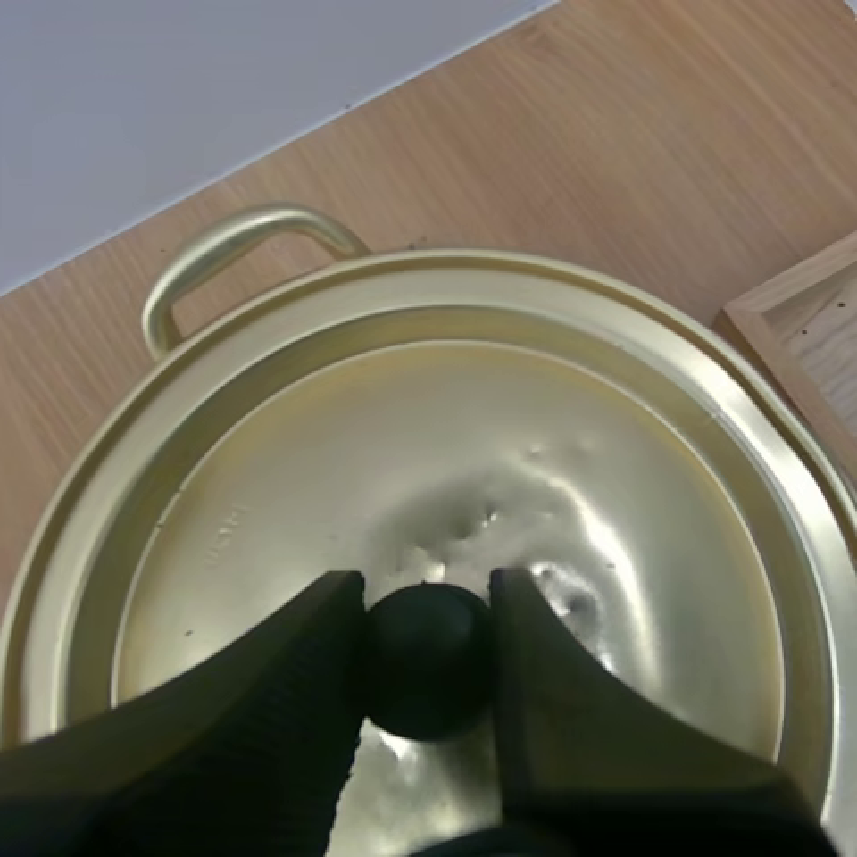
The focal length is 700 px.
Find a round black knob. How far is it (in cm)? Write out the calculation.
Pixel: (431, 663)
Opposite edges: (428, 582), (428, 741)
Apparent size = 741 - 582 = 159 px
True size ~ 2.6 cm
Distance = focal length * true size / apparent size = 700 * 2.6 / 159 = 11.4 cm
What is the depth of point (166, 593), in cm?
14.6
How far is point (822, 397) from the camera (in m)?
0.198
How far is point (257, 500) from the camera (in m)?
0.145
